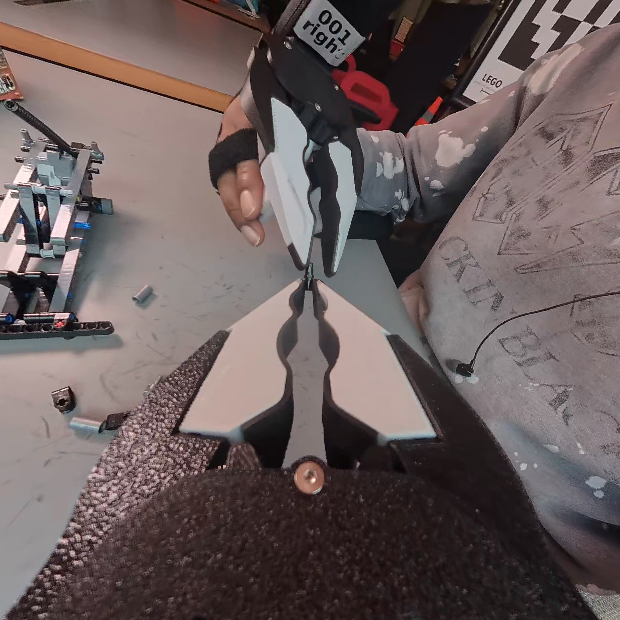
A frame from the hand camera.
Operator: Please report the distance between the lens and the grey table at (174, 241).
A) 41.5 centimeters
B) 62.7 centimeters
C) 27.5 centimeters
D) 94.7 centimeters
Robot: C
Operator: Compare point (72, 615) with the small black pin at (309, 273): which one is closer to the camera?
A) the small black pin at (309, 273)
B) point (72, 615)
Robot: B
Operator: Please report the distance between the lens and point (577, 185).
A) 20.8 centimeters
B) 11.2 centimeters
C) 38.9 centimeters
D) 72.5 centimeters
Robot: A
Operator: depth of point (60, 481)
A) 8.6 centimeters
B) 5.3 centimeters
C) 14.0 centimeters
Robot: C
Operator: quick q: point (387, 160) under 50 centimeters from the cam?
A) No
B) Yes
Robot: B
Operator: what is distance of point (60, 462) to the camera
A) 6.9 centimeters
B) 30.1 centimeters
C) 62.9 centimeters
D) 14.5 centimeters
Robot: D
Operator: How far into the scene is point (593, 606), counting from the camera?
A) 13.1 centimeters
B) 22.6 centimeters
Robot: B
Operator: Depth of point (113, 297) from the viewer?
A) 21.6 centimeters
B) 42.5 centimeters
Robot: A
